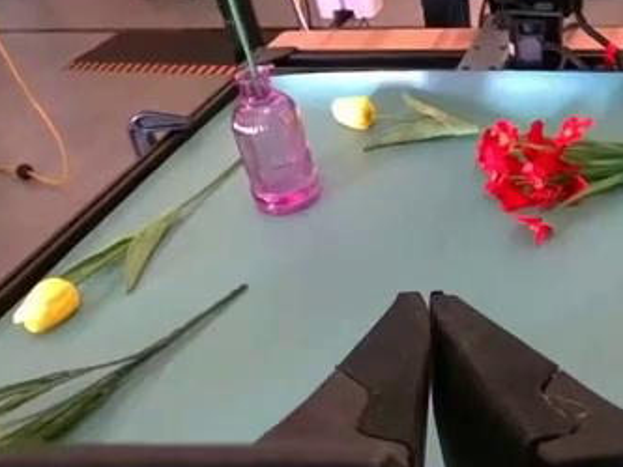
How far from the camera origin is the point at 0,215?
2489mm

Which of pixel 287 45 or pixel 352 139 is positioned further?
pixel 287 45

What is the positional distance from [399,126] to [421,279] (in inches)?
8.99

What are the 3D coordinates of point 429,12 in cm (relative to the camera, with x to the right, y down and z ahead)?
(19.2, -35.9, 95.5)

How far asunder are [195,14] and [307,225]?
3.73 meters

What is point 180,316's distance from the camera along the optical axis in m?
0.49

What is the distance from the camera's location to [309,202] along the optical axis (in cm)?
56.1

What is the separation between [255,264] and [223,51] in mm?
3022

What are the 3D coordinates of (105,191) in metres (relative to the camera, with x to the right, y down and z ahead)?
(-0.207, -0.043, 0.639)

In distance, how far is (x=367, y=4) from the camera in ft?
10.88

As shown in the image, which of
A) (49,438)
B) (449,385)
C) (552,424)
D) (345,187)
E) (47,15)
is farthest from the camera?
(47,15)

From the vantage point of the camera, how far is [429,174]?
55.5 cm

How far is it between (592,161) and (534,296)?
5.64 inches

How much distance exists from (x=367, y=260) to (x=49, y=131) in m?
2.87

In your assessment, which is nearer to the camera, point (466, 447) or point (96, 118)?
point (466, 447)

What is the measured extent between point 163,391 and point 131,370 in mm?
36

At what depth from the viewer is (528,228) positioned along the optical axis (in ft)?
1.54

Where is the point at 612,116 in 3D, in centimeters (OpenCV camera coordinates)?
(28.8, -11.1, 54.7)

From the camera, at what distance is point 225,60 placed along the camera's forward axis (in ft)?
10.60

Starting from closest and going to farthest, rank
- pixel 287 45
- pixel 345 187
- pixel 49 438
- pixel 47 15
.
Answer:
pixel 49 438 < pixel 345 187 < pixel 287 45 < pixel 47 15

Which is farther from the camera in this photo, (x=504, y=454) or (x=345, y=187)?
(x=345, y=187)

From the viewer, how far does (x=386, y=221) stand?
0.52 metres

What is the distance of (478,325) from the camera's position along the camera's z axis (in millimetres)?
89
